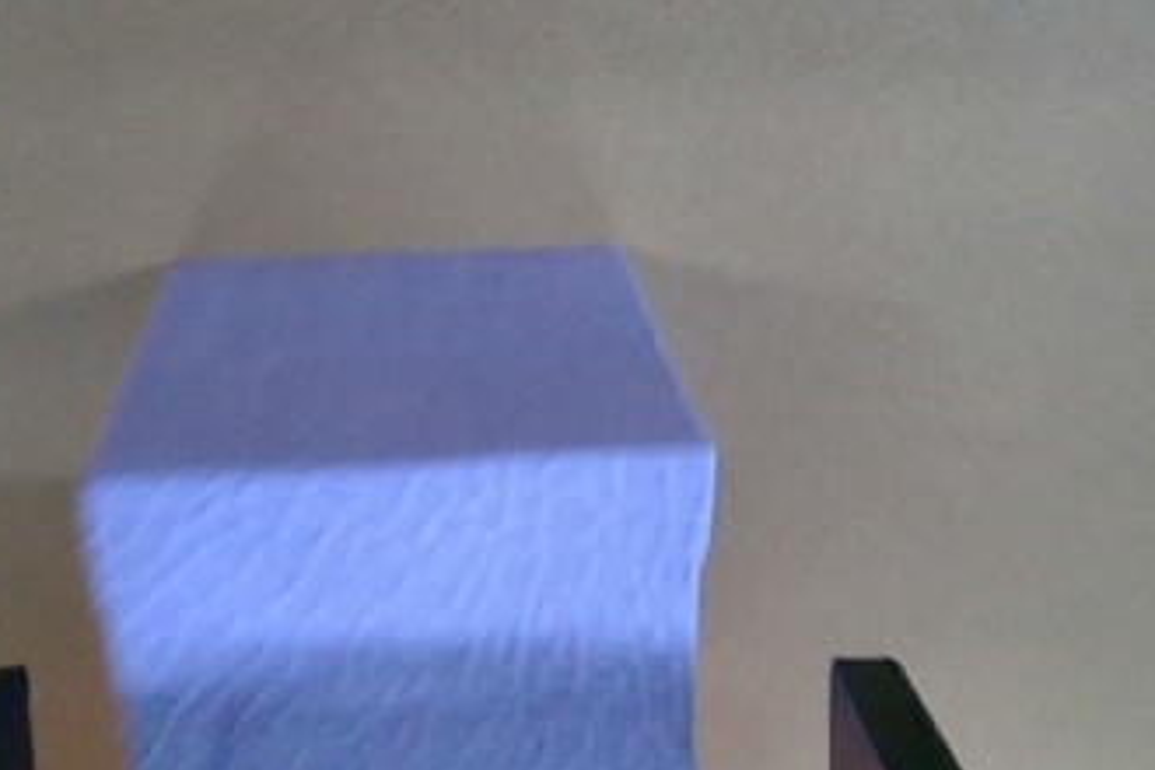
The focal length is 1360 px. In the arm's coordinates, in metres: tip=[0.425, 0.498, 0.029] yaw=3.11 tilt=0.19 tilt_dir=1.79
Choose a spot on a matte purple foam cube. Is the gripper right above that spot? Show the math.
Matte purple foam cube: at (400, 488)
Going straight down, the gripper lands at: (434, 687)
Offset right in the picture: about -0.001 m
Offset up in the picture: about 0.044 m
Picture right, in the arm's axes = (cos(yaw), sin(yaw)) = (cos(3.11), sin(3.11)) = (-1.000, 0.032)
Picture up, in the arm's axes = (-sin(yaw), cos(yaw)) = (-0.032, -1.000)
Move = offset right * picture right + offset up * picture up = -0.001 * (-1.000, 0.032) + 0.044 * (-0.032, -1.000) = (0.000, -0.044) m
Goal = tip + move = (0.425, 0.498) + (0.000, -0.044) = (0.425, 0.454) m
Distance to move = sqrt(0.000^2 + (-0.044)^2) = 0.044 m
Lined up (within 0.02 m)? 0.044 >= 0.02, so no
